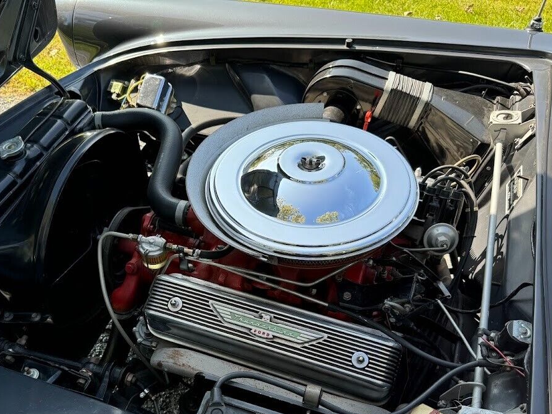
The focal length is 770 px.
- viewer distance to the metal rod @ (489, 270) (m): 1.24
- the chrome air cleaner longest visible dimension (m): 0.37
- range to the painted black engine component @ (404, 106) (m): 1.58
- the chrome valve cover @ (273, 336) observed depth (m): 1.22
